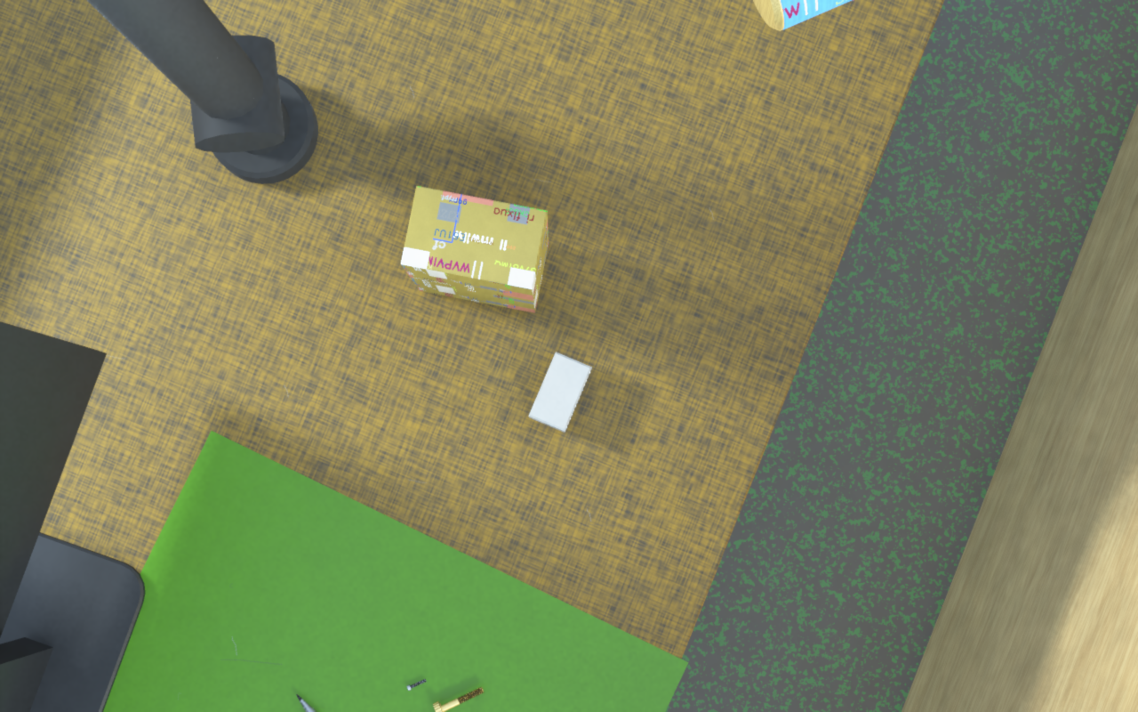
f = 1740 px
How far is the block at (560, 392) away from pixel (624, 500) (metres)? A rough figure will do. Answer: 0.1
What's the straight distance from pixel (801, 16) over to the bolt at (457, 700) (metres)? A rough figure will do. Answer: 0.6
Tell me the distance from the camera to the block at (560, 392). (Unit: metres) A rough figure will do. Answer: 1.4
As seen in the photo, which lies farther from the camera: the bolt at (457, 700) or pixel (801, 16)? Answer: bolt at (457, 700)
